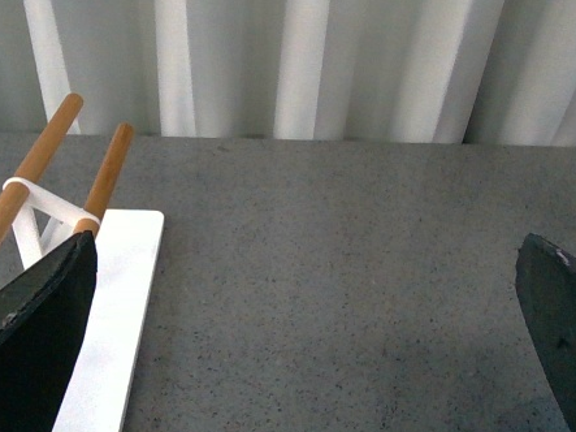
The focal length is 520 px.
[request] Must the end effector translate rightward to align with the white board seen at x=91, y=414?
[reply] No
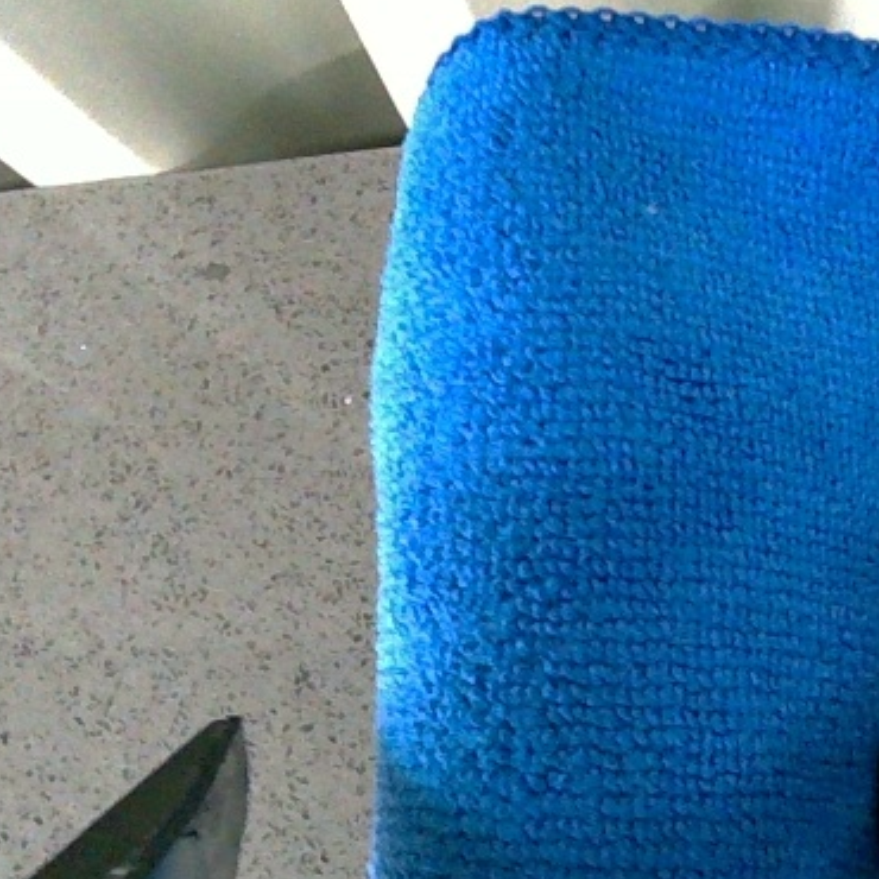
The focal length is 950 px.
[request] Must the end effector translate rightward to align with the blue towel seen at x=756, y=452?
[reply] Yes
